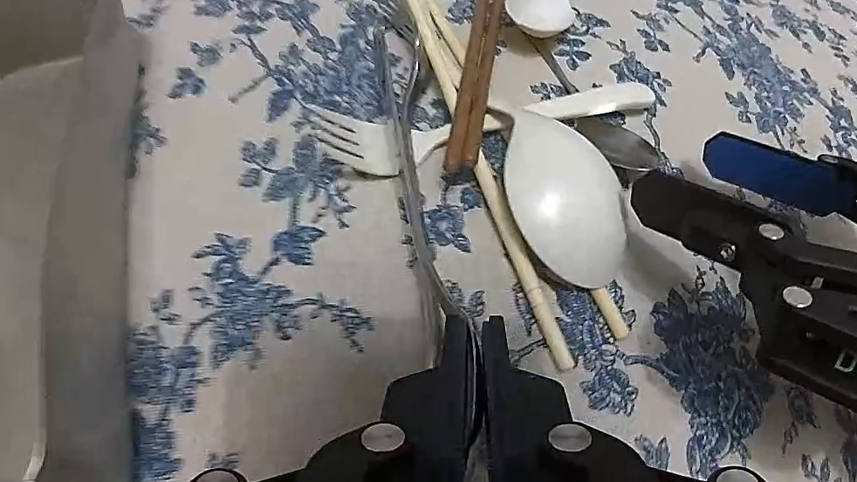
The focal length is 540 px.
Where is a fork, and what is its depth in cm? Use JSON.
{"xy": [366, 146], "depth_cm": 19.6}
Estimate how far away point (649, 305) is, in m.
0.180
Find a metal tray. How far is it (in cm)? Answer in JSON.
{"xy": [17, 292], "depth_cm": 13.7}
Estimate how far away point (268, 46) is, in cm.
22.1
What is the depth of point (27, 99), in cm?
18.0
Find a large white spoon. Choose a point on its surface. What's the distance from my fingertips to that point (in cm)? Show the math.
Where the fingertips would meet: at (473, 338), depth ≈ 13.1 cm
Large white spoon: at (560, 185), depth ≈ 17.3 cm
Forward = object depth - fingertip depth = 17.3 - 13.1 = 4.2 cm
Right of the fingertips ≈ 2.8 cm
Down from the fingertips ≈ -3.9 cm
Total distance = √(forward² + right² + down²) = √(4.2² + 2.8² + (-3.9)²) = 6.4 cm
